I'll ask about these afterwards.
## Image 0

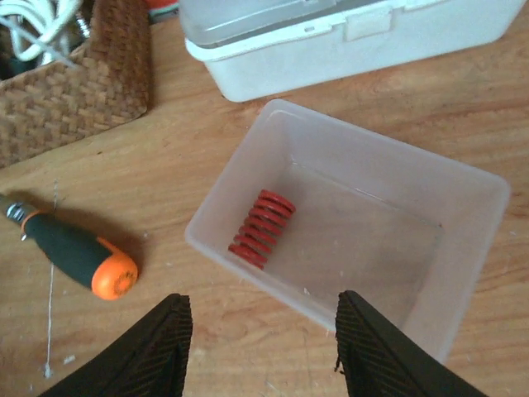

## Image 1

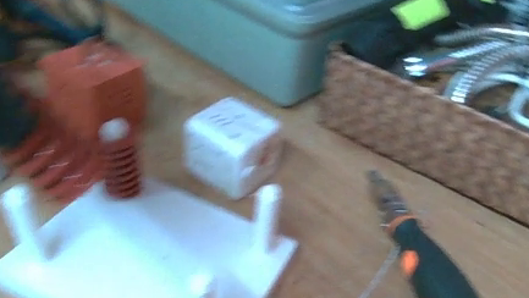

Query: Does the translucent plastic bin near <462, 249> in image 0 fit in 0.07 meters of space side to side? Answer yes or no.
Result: No
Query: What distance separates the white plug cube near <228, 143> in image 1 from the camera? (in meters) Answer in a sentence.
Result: The depth at the white plug cube near <228, 143> in image 1 is 0.361 meters.
